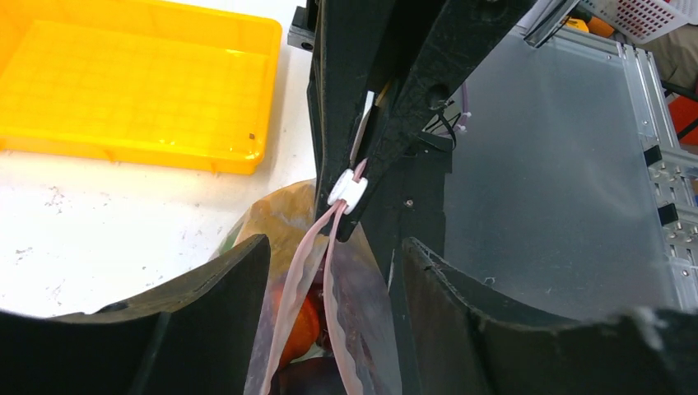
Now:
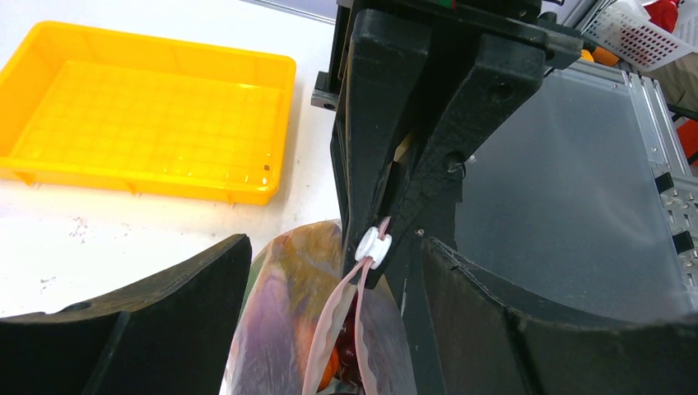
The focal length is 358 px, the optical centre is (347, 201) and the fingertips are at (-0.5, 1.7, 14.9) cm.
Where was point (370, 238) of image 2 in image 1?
[344, 180]
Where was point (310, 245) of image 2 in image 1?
[286, 207]
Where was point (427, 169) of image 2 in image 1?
[408, 105]
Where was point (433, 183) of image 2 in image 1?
[414, 122]
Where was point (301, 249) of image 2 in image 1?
[277, 211]
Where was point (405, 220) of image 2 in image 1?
[383, 163]
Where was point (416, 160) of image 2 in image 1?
[397, 94]
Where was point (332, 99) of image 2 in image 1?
[310, 38]
